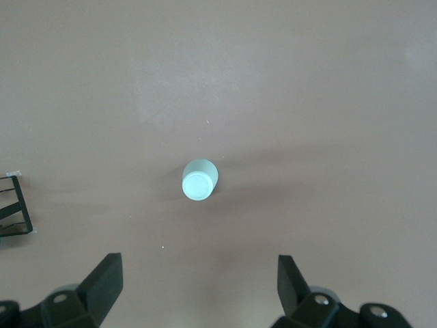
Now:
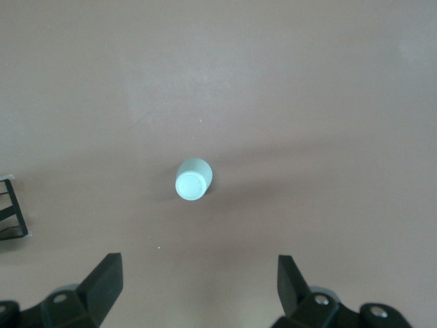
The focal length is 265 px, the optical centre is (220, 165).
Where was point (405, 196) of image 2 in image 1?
[408, 201]
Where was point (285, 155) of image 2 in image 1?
[291, 158]
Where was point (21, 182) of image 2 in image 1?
[27, 178]
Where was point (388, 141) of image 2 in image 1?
[392, 146]
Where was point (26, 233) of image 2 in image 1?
[31, 229]
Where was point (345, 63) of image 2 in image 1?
[352, 68]
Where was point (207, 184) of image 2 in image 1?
[213, 184]
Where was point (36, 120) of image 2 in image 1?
[45, 117]
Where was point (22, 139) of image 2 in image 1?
[30, 136]
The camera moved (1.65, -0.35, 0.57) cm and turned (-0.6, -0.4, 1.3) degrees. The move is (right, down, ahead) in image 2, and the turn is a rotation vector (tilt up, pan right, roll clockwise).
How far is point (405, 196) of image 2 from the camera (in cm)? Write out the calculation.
Match in image 1: (408, 201)
Lens distortion: small
With the camera's turn undone = (408, 201) rotated by (0.6, 0.4, -1.3) degrees = (411, 194)
Parallax in x = 411 - 405 = 6 px, too small to triangulate
Estimated depth ~ 57.6 cm
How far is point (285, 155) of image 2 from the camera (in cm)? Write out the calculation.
Match in image 1: (291, 158)
Lens distortion: small
With the camera's turn undone = (291, 158) rotated by (0.6, 0.4, -1.3) degrees = (293, 154)
Parallax in x = 293 - 285 = 8 px, too small to triangulate
Estimated depth ~ 55.7 cm
